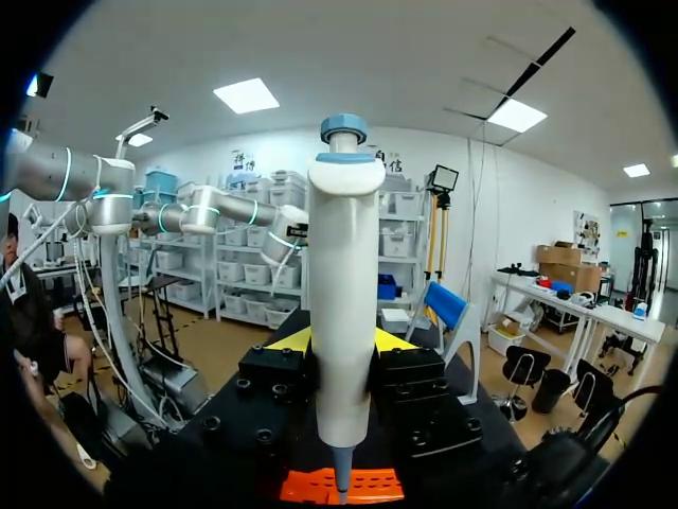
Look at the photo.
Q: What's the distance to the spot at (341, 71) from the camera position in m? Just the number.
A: 1.58
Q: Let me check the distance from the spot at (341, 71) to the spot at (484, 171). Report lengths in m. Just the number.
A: 2.28
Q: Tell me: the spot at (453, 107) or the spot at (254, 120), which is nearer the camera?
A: spot at (453, 107)
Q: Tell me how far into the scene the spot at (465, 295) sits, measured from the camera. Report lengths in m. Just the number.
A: 2.62
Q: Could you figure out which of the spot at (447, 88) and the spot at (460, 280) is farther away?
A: spot at (460, 280)
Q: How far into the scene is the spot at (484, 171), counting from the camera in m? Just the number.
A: 2.55
